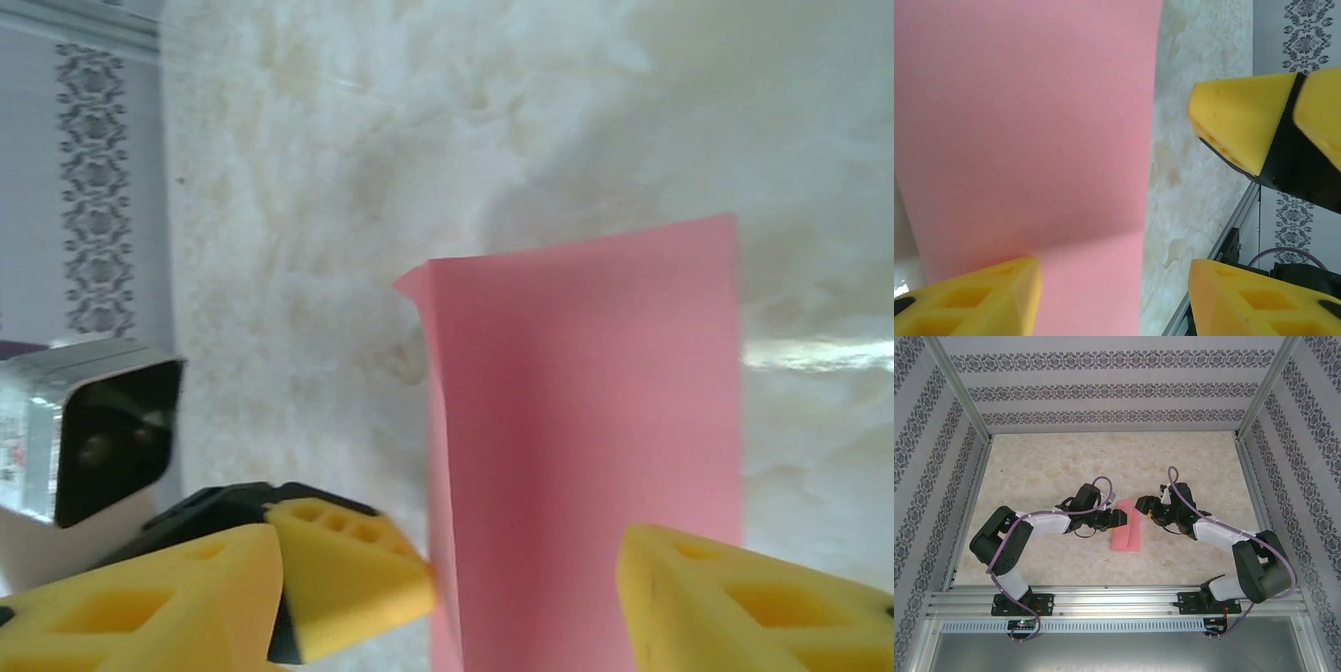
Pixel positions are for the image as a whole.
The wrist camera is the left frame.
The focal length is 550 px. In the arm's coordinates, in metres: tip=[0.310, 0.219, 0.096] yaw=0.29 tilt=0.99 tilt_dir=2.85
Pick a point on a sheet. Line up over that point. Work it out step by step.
Sheet: pixel (588, 420)
Where the gripper would land: (706, 476)
Error right in the image ≈ -0.039 m
Error up in the image ≈ 0.012 m
Image right, in the arm's axes = (cos(yaw), sin(yaw)) = (cos(0.29), sin(0.29)) = (0.958, 0.286)
Image up, in the arm's axes = (-sin(yaw), cos(yaw)) = (-0.286, 0.958)
Move = error right × image right + error up × image up = -0.039 × (0.958, 0.286) + 0.012 × (-0.286, 0.958) = (-0.041, 0.000) m
Target = tip + move = (0.310, 0.219) + (-0.041, 0.000) = (0.269, 0.219) m
Distance to move = √((-0.041)² + 0.000²) = 0.041 m
Lined up before moving (within 0.02 m)? 0.041 ≥ 0.02, so no
